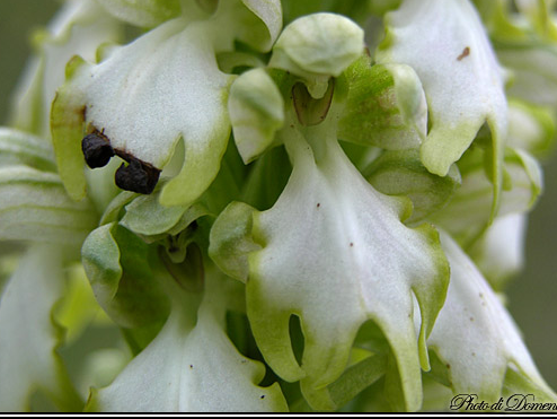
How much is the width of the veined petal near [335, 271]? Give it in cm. Around 1.3 centimeters across.
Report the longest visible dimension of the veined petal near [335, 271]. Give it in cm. About 1.9 centimeters.
